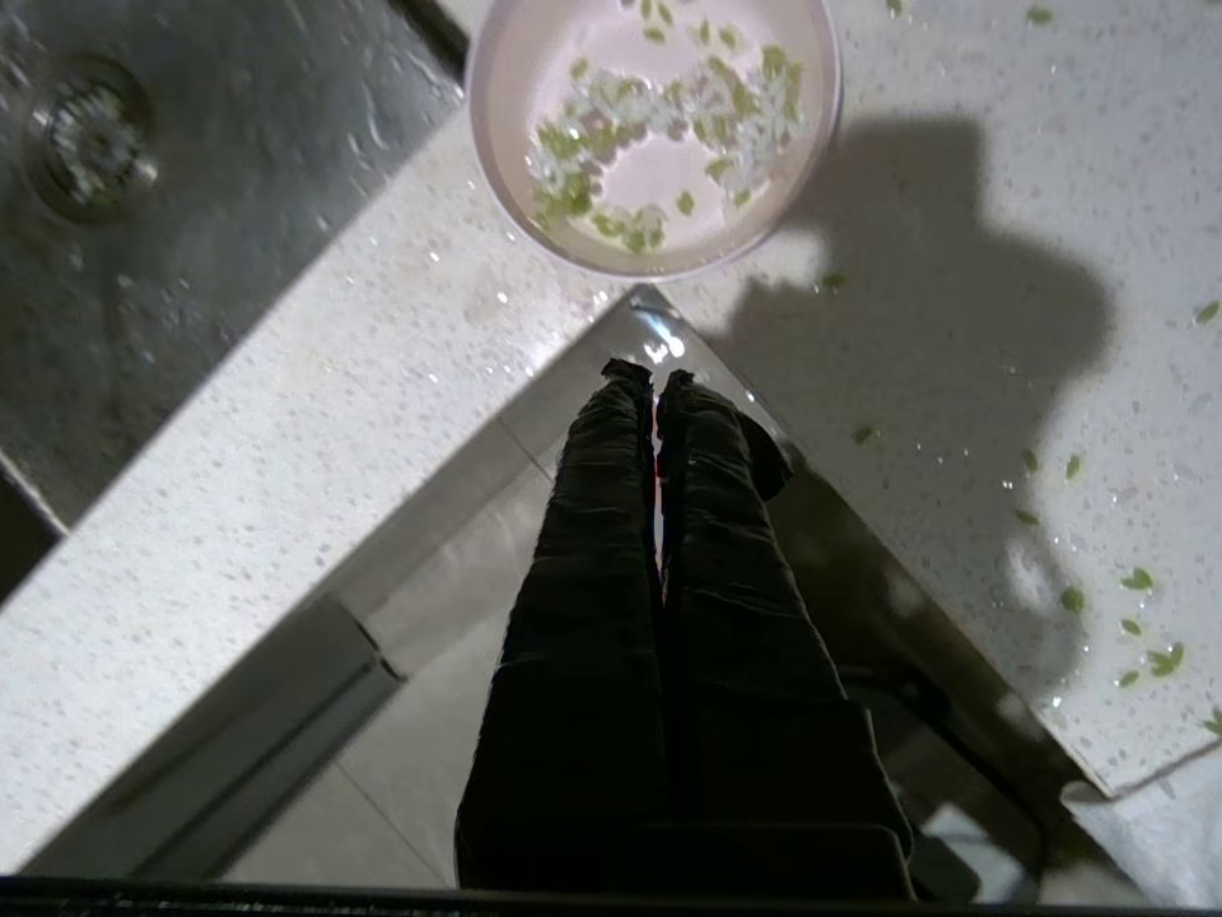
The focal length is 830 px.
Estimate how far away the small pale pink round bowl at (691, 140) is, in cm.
27.6
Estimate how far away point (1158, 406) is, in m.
0.287
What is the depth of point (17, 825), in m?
0.424
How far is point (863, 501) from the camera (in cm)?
31.3
